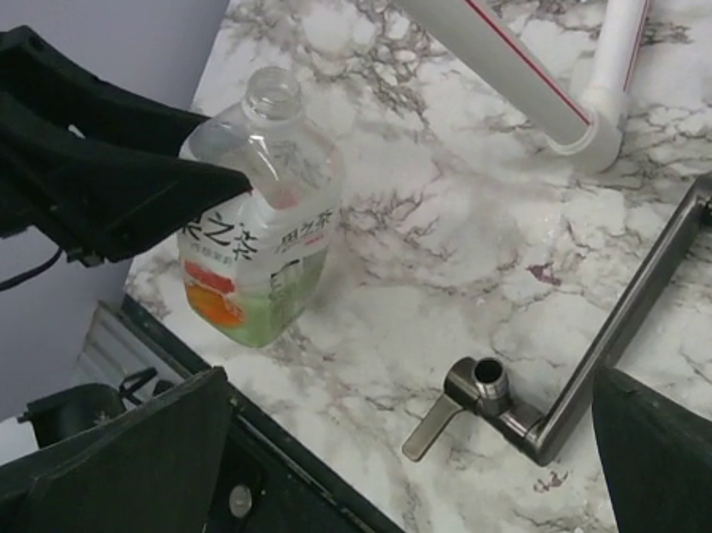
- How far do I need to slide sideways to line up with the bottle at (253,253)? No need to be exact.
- left by 10 cm
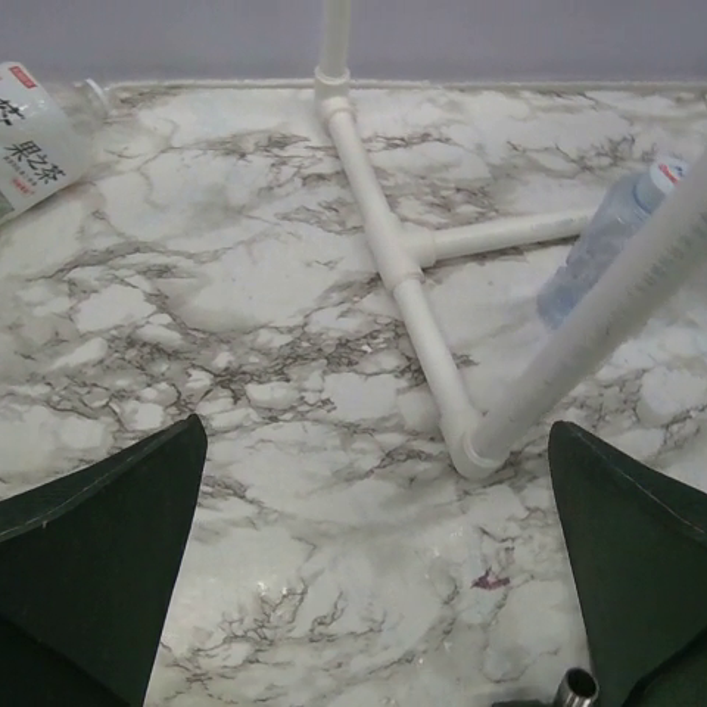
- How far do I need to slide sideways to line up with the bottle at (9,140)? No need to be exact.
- left by 29 cm
